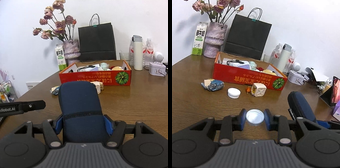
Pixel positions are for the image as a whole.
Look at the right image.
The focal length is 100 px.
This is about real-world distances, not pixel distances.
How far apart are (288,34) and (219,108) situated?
75.3 cm

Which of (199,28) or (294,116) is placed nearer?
(294,116)

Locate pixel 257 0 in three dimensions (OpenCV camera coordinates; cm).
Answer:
(1.1, -62.0, 57.3)

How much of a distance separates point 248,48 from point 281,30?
0.32 m

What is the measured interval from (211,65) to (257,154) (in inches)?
21.09

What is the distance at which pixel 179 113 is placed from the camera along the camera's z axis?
0.606 feet

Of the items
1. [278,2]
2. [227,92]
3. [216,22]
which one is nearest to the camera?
[227,92]

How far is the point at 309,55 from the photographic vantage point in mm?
837

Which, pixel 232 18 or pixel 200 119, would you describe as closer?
pixel 200 119

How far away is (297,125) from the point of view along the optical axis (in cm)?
8.3

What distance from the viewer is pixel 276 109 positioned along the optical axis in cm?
33.6

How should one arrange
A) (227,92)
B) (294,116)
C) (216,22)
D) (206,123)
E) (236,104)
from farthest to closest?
1. (216,22)
2. (227,92)
3. (236,104)
4. (294,116)
5. (206,123)

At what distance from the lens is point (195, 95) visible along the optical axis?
0.26 m

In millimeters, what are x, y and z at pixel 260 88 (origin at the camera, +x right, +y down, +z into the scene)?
(16, 16, 358)

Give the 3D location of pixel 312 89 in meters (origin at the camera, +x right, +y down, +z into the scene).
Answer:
(0.435, 0.039, 0.710)

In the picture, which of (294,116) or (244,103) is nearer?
(294,116)

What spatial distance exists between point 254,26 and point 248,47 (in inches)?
5.81

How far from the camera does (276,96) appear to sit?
421 mm

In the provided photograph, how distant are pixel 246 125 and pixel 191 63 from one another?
0.43 m

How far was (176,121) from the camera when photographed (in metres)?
0.16

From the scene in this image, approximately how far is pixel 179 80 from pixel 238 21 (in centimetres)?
49.1

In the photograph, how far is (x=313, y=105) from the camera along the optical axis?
1.502 feet

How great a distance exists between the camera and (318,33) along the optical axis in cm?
74.5
